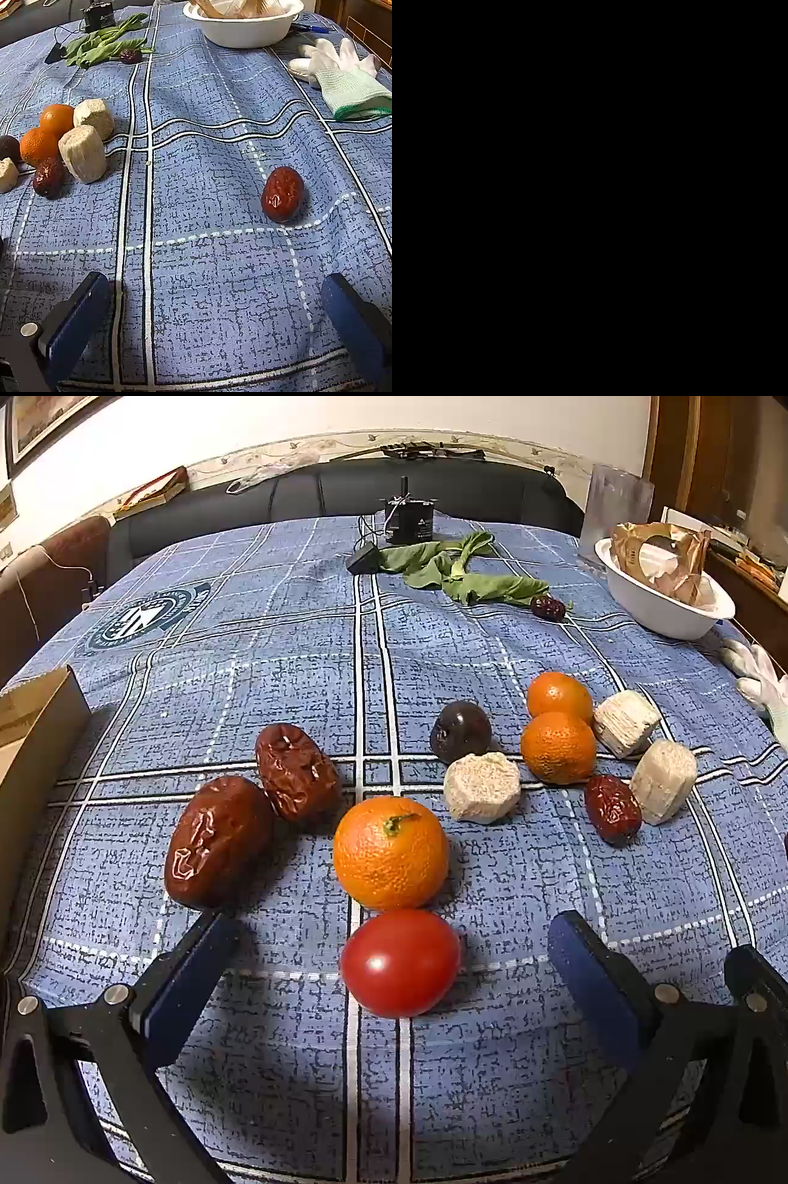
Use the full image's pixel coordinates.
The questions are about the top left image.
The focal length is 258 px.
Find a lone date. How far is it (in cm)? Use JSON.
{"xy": [282, 199], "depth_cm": 12.1}
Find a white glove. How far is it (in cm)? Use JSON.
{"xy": [349, 83], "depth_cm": 18.5}
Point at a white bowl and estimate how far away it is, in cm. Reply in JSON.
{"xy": [244, 25], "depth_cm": 22.3}
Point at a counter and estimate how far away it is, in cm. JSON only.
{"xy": [219, 146], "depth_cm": 16.3}
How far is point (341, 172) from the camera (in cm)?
12.5
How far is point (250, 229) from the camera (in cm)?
12.7
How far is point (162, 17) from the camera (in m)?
0.386
